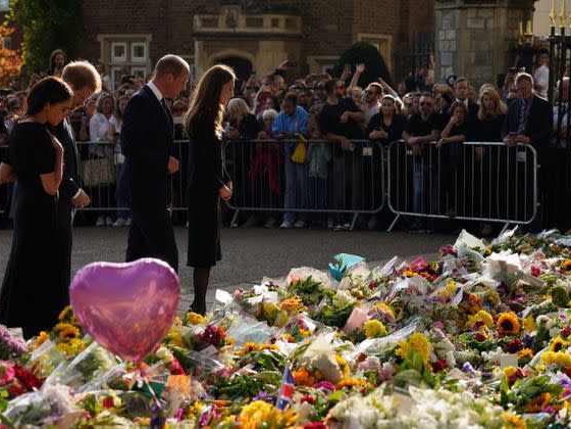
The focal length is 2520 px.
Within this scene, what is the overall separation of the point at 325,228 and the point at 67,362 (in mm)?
21615

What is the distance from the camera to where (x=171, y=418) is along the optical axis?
30.1 feet

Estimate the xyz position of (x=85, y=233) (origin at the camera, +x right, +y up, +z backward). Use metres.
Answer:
(-2.42, -0.23, -30.38)

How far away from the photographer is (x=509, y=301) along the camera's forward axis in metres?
15.6

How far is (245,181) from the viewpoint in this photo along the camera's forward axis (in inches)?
1267

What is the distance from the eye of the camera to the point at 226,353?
36.2 feet

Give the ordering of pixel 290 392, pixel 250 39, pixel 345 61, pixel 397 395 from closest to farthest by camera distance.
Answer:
pixel 397 395 < pixel 290 392 < pixel 345 61 < pixel 250 39

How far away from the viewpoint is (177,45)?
79173 mm

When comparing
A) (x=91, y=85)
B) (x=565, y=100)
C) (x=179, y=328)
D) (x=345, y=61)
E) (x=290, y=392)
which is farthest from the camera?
(x=345, y=61)

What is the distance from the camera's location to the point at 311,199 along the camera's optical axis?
31.6 m

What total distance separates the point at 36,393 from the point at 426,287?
23.2 feet

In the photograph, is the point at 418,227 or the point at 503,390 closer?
the point at 503,390

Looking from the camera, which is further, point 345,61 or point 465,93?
point 345,61

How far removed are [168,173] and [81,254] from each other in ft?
29.2

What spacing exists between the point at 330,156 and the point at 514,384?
2068 cm

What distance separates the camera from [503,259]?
16.4 meters

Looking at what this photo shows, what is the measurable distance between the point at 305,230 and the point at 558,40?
6.24 m

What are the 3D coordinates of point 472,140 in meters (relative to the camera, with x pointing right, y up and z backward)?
(2.17, 0.86, -29.23)

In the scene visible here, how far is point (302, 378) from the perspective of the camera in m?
10.2

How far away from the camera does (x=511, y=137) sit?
27.9 m

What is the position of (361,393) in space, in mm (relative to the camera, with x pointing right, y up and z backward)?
(288, -679, -9572)

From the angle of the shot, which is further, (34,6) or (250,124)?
(34,6)

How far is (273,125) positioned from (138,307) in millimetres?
23736
